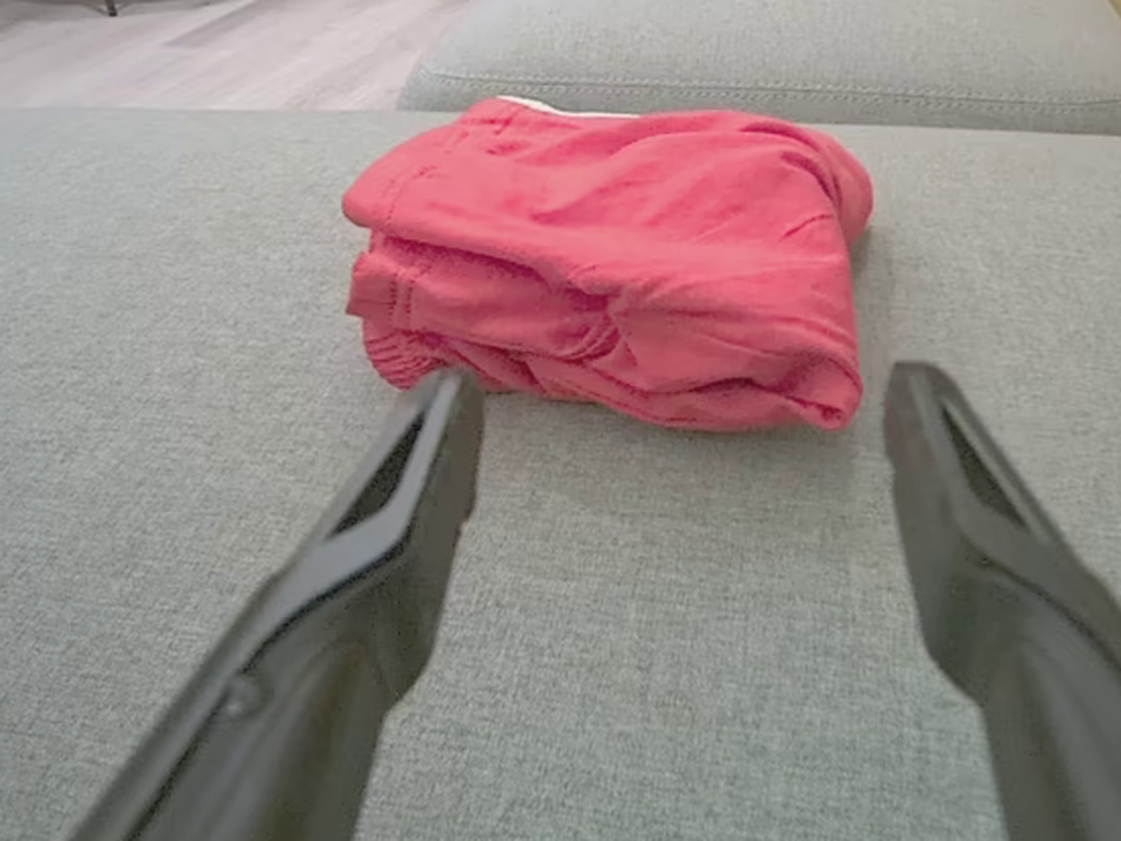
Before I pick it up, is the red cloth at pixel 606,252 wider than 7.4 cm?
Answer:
Yes
